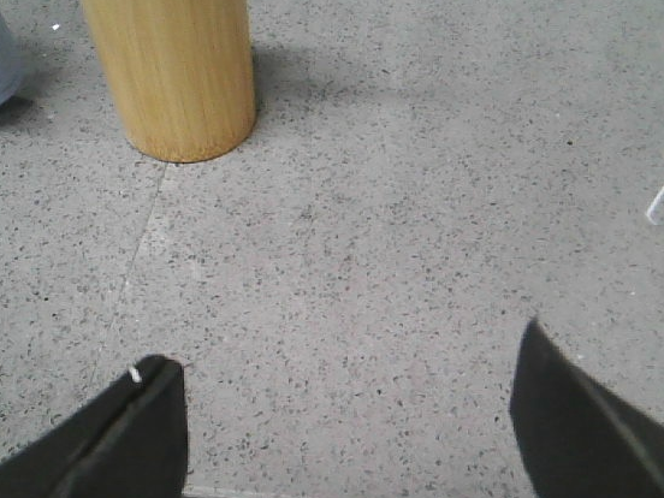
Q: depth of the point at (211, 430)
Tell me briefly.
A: It's roughly 25 cm from the lens.
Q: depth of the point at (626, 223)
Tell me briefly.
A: It's roughly 32 cm from the lens.
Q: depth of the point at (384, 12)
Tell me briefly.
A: It's roughly 44 cm from the lens.
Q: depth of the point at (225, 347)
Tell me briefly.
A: It's roughly 28 cm from the lens.
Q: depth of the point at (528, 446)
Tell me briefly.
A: It's roughly 11 cm from the lens.
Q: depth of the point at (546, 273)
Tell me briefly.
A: It's roughly 30 cm from the lens.
